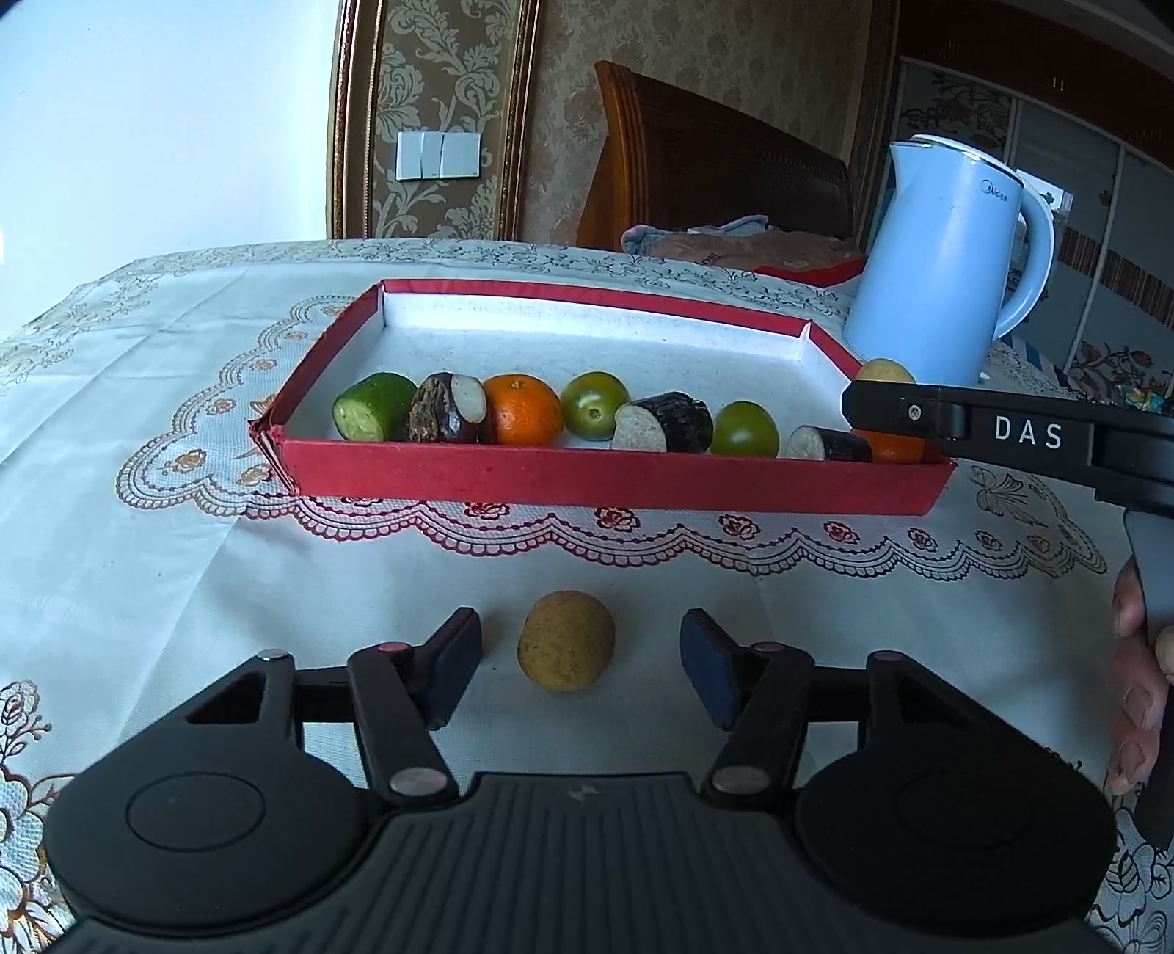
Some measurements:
Does the tan fruit at pixel x=566, y=641 lie closer to the camera than the blue kettle, or farther from it? Answer: Closer
Given the blue kettle, is the tray at pixel x=602, y=481 left or right of it in the image? Answer: Left
Judging by the image, which way, down or up, should the tray at pixel x=602, y=481 go to reach the tan fruit at pixel x=566, y=641? Answer: Down
Is the tan fruit at pixel x=566, y=641 narrow enough relative to a 5 centimeters gripper opening? Answer: Yes
